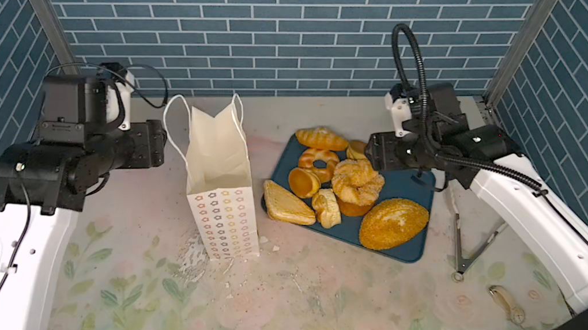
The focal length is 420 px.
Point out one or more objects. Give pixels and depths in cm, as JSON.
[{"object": "dark teal tray", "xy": [420, 190], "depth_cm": 103.3}, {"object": "small wooden piece", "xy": [514, 314], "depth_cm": 83.4}]
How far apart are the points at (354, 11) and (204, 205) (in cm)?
62.6
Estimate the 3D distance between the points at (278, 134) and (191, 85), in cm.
30.7
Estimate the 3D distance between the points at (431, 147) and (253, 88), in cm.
76.9
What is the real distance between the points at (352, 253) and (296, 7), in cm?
60.2
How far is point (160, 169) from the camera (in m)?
0.608
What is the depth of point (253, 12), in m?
1.067
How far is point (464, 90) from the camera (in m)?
1.265
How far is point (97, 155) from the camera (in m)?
0.478
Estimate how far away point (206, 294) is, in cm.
88.3
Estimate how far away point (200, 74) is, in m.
1.239
